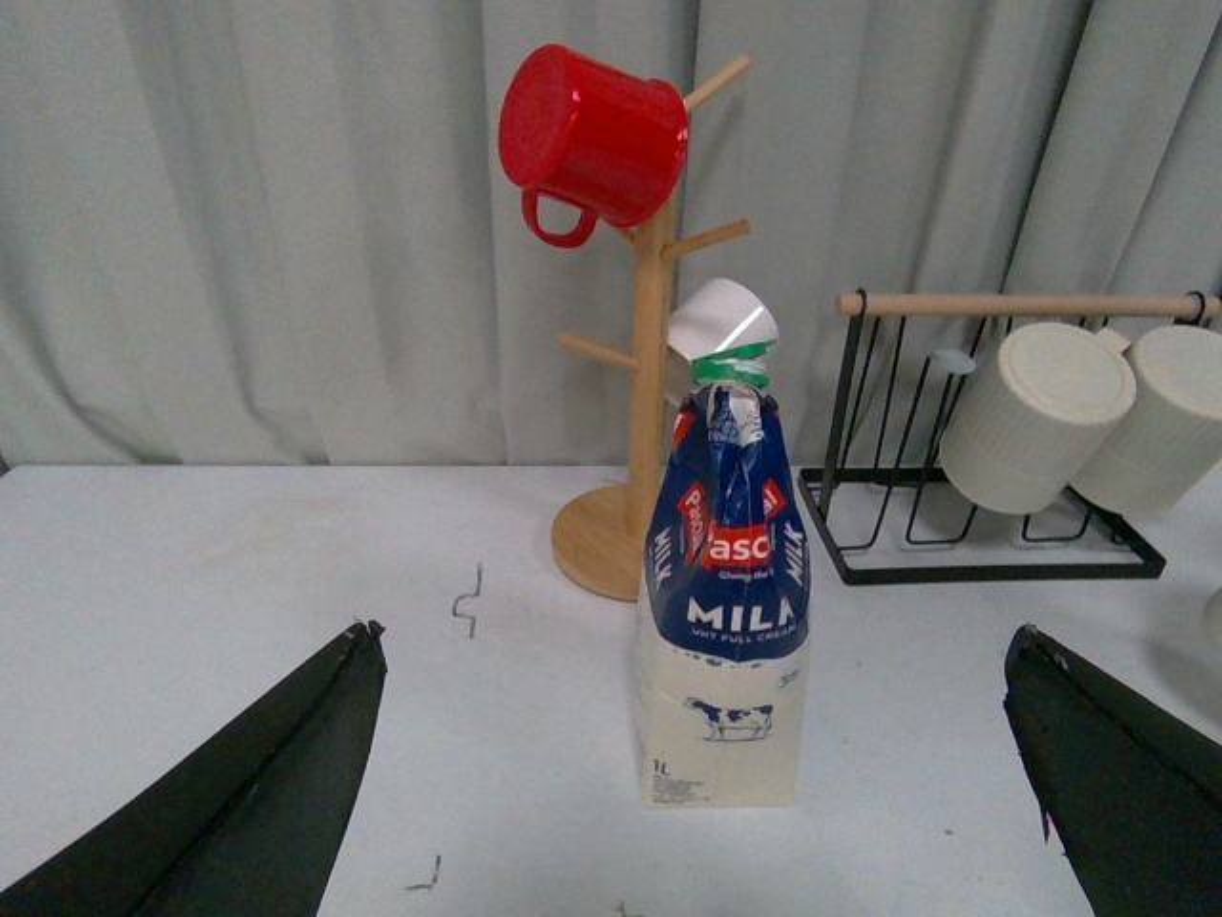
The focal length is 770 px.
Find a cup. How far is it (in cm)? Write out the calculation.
Location: (592, 138)
Endpoints: (499, 125), (672, 185)
Size in the image = sqrt((672 - 499)^2 + (185 - 125)^2) = 183 px
Actual size ≈ 8.9 cm
Depth = focal length * actual size / size in the image = 770 * 8.9 / 183 = 37.4 cm
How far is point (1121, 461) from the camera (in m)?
0.45
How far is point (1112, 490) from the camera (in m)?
0.47
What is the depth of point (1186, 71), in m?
0.45
